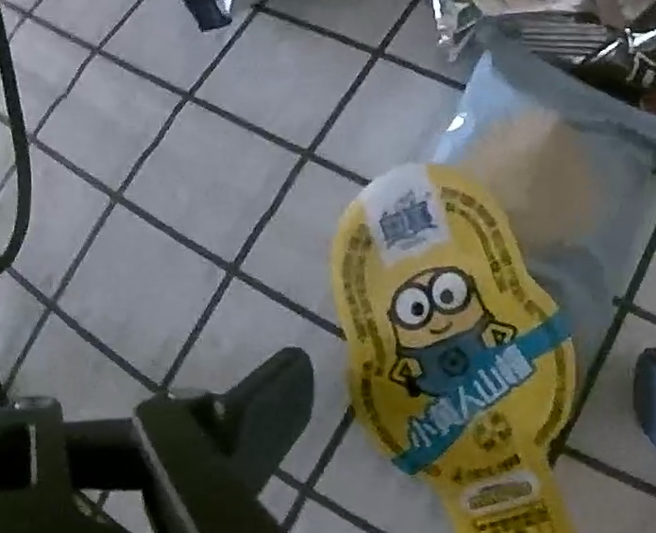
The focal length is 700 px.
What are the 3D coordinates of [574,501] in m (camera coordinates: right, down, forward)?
(0.054, 0.055, 0.149)

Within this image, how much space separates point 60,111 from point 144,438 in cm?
17.1

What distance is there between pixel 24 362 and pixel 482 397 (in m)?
0.14

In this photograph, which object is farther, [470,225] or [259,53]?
[259,53]

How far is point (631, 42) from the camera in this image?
0.512 feet

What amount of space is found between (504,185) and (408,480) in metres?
0.07

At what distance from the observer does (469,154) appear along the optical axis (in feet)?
0.53

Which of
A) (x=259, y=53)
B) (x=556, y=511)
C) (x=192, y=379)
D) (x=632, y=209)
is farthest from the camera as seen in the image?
(x=259, y=53)

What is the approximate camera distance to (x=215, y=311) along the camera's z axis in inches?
7.37

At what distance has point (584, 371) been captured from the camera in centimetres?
15.7

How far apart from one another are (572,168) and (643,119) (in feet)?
0.08

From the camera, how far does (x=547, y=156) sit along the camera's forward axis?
154 millimetres

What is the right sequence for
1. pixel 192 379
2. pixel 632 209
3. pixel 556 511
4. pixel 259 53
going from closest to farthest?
pixel 556 511 < pixel 632 209 < pixel 192 379 < pixel 259 53

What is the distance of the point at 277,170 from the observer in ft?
0.64

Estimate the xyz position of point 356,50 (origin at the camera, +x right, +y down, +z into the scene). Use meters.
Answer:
(0.007, -0.064, 0.204)

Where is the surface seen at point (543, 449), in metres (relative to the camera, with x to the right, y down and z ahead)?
(0.043, 0.039, 0.139)

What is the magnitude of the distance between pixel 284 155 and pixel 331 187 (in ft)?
0.06

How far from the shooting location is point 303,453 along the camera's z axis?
0.17 m

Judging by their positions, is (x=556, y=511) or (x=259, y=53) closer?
(x=556, y=511)

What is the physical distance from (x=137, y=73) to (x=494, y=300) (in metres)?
0.14

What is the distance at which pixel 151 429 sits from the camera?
0.292 ft

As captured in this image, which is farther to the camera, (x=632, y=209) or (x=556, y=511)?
(x=632, y=209)

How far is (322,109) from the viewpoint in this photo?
0.655ft
